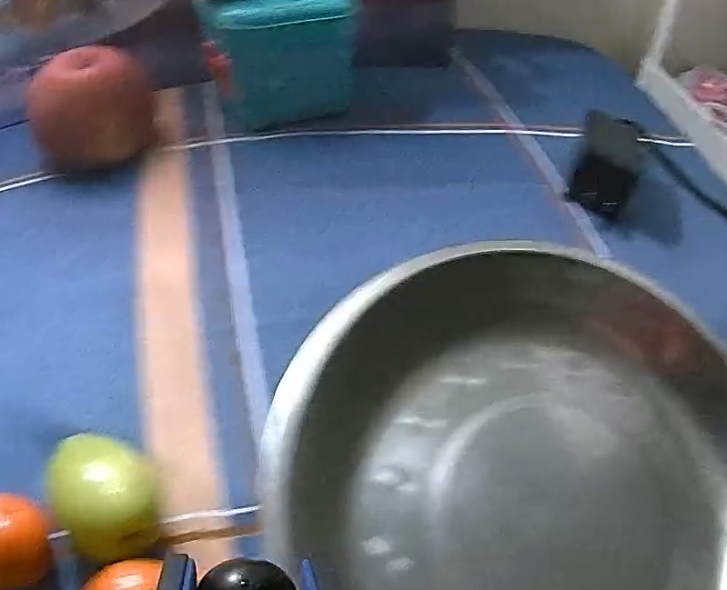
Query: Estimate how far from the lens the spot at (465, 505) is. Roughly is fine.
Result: 20 cm
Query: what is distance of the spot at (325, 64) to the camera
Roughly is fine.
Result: 32 cm
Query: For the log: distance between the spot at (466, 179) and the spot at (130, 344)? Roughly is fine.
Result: 21 cm
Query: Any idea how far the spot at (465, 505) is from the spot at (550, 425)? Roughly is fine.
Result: 6 cm
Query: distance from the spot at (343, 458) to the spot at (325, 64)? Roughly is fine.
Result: 23 cm
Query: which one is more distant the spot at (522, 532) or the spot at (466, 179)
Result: the spot at (466, 179)
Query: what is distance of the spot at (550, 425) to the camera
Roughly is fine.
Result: 23 cm
